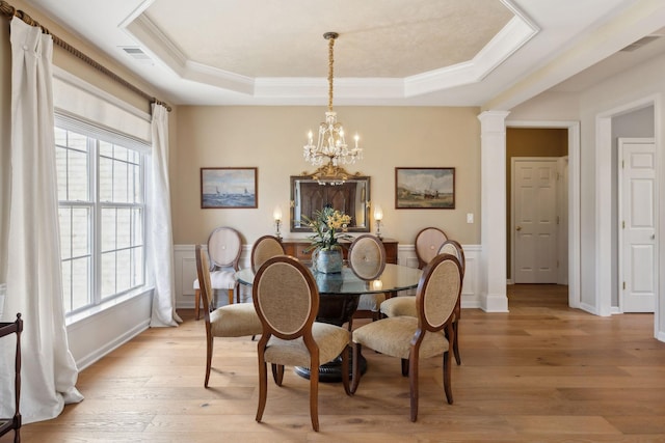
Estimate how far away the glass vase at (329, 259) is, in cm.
327.3
